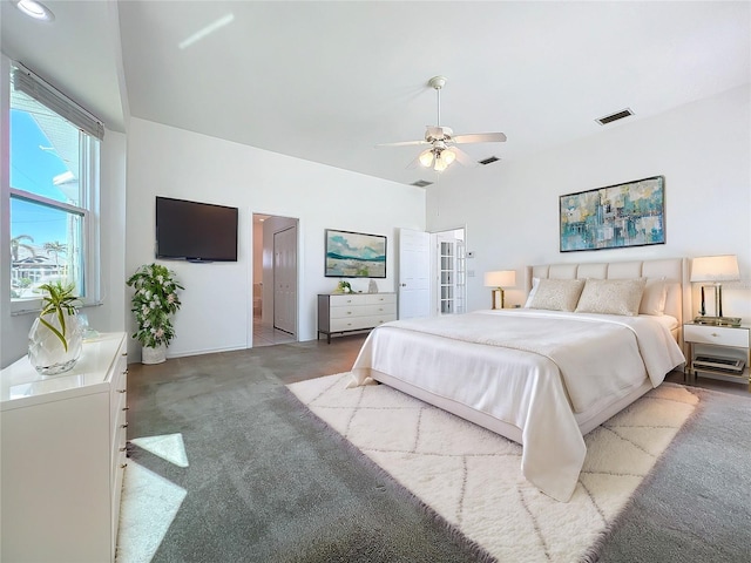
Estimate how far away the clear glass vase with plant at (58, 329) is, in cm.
125.0
